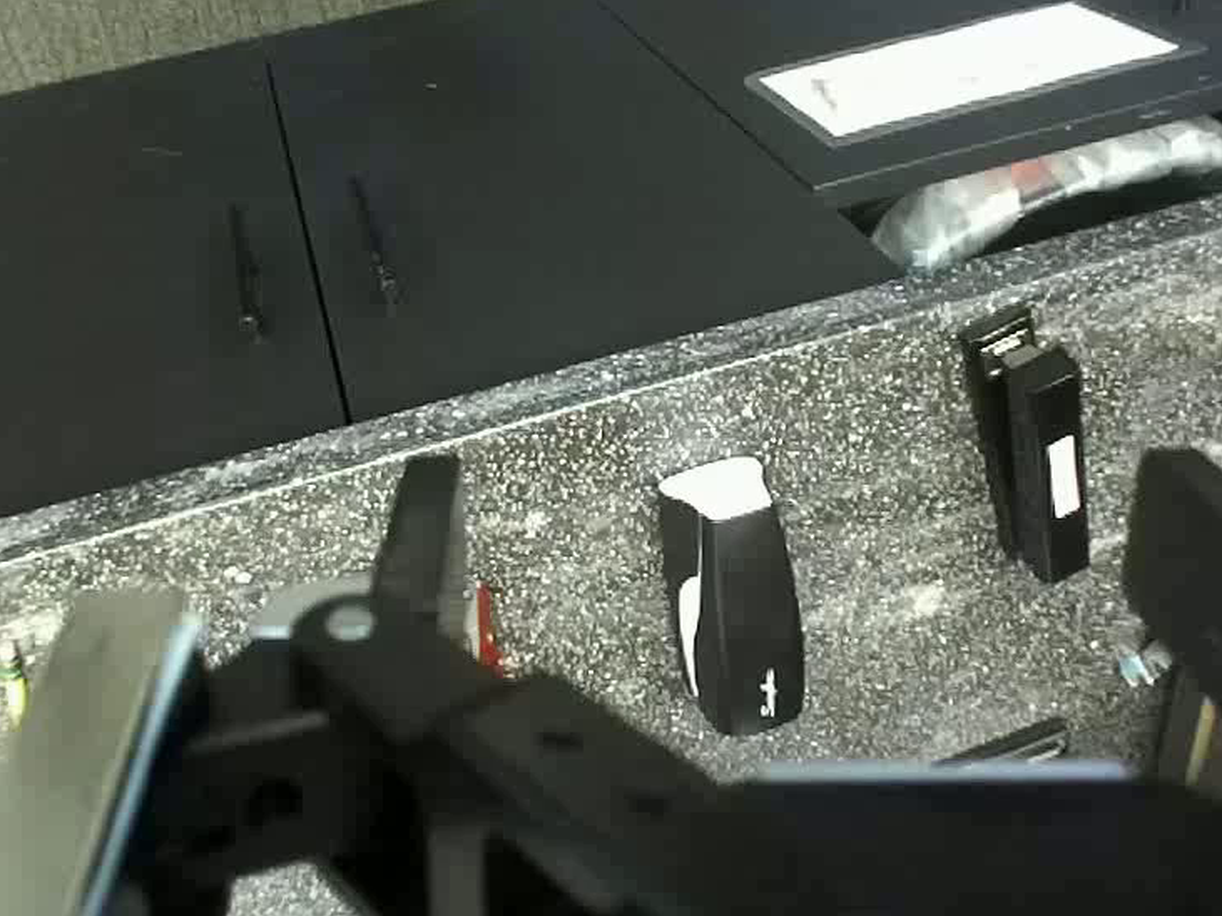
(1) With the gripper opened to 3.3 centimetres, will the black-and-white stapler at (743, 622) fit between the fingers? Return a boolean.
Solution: False
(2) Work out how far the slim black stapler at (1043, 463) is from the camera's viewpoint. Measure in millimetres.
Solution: 588
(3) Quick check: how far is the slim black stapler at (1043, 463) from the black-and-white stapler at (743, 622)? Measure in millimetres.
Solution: 163
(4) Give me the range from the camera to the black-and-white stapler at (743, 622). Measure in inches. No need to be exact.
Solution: 23
